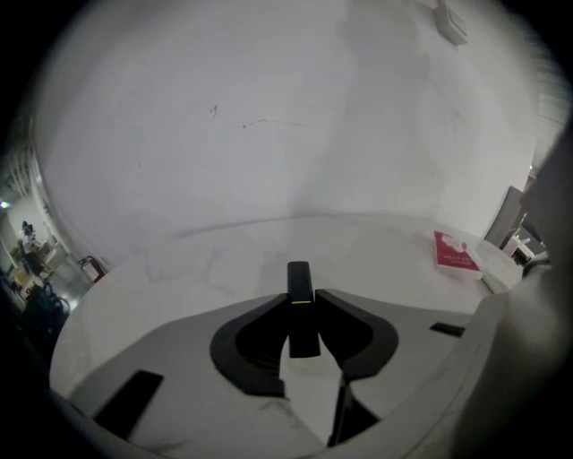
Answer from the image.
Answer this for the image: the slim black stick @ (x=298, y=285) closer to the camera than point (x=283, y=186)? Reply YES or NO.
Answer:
YES.
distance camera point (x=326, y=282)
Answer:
~15.4 centimeters.
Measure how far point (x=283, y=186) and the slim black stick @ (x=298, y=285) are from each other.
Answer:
~19.2 centimeters.
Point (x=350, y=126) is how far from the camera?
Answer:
~19.7 centimeters.
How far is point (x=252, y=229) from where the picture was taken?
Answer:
~23.8 centimeters.
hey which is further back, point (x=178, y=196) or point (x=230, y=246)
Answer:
Point (x=178, y=196).
